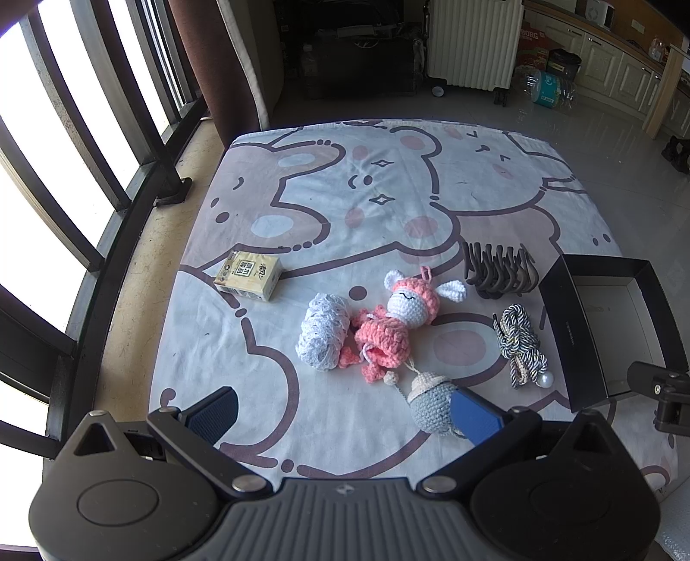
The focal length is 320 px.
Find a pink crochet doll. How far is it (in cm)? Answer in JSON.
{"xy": [390, 326], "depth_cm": 30.9}
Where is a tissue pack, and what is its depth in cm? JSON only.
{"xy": [249, 274], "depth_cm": 38.3}
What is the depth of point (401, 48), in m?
0.819
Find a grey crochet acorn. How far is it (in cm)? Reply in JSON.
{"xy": [429, 404], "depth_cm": 27.8}
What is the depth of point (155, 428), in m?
0.076
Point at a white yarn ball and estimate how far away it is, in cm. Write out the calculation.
Position in the image: (322, 338)
Edge pixels: (312, 366), (335, 294)
Size in pixels = √((335 − 312)² + (366 − 294)²) = 76 px
Physical size ≈ 8.3 cm
Depth = focal length × physical size / size in pixels = 320 × 8.3 / 76 = 34.9 cm
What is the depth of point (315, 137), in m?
0.560
